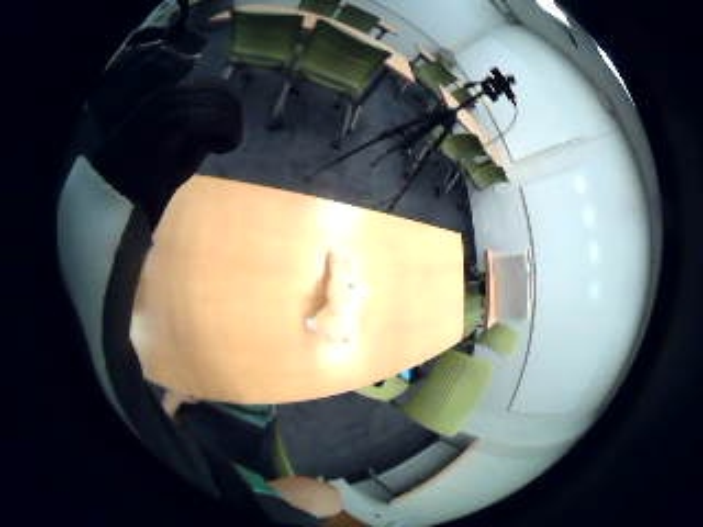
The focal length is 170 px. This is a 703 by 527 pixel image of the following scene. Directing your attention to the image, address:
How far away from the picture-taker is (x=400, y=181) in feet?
4.90

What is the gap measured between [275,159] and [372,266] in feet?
3.48

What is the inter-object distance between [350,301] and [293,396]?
26.5 cm

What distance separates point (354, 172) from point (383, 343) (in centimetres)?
124.6

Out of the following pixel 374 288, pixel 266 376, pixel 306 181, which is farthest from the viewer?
pixel 306 181

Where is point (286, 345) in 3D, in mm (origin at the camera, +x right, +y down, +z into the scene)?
(-139, 184, 288)

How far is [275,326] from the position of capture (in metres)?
0.28

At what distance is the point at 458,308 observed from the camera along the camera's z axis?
591 millimetres

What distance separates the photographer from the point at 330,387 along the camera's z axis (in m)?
0.32

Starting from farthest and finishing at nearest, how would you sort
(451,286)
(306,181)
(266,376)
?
1. (306,181)
2. (451,286)
3. (266,376)

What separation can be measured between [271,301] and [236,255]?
0.354ft

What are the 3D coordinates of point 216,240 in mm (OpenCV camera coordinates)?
(-256, -24, 244)

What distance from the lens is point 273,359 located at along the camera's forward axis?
0.27 meters

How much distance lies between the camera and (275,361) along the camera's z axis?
10.73 inches

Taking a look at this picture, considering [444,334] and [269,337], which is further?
[444,334]

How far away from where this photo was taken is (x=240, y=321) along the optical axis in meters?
0.25

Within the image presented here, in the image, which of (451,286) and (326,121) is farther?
(326,121)

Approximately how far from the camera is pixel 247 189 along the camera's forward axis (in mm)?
276

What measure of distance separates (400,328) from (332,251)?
284 mm

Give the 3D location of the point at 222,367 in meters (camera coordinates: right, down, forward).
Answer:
(-0.257, 0.220, 0.216)

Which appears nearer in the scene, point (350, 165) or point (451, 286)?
point (451, 286)

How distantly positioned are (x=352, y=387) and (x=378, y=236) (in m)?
0.40

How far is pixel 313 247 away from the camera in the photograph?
335 millimetres
